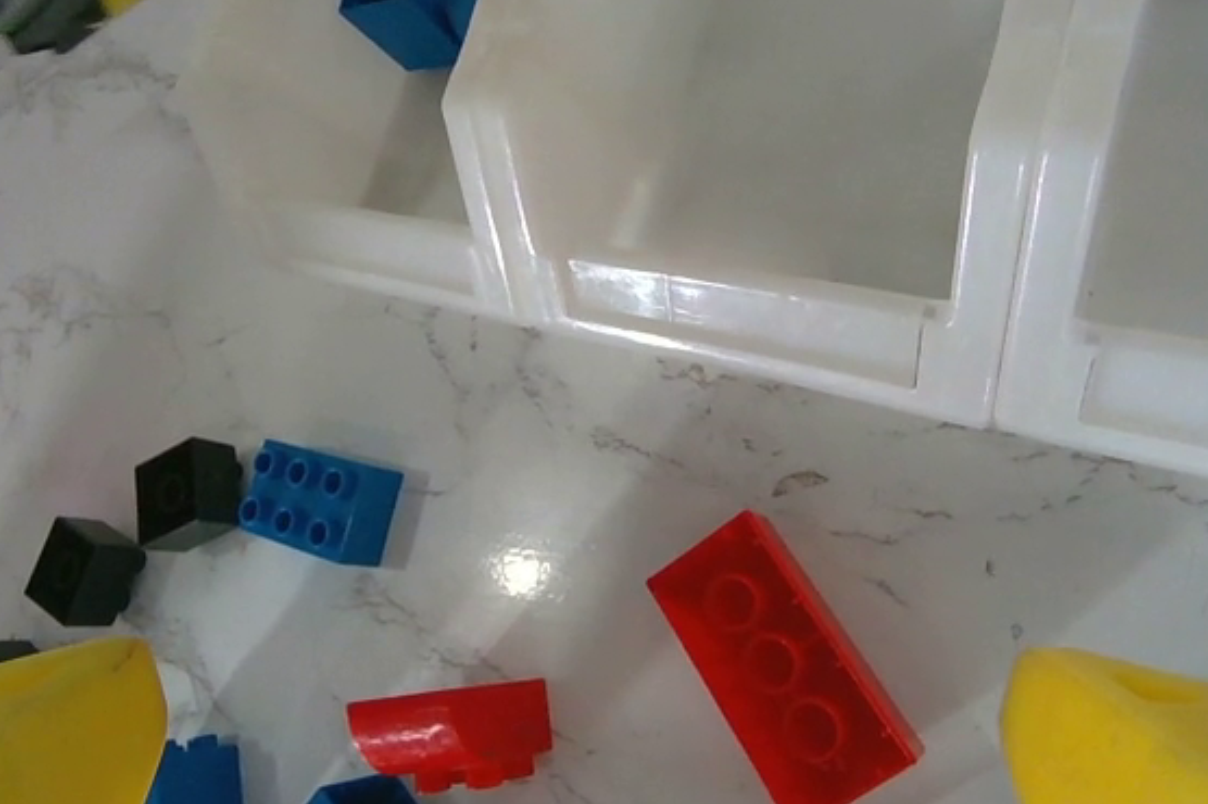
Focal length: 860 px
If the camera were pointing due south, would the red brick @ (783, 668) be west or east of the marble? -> West.
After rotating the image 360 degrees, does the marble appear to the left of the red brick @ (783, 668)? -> Yes.
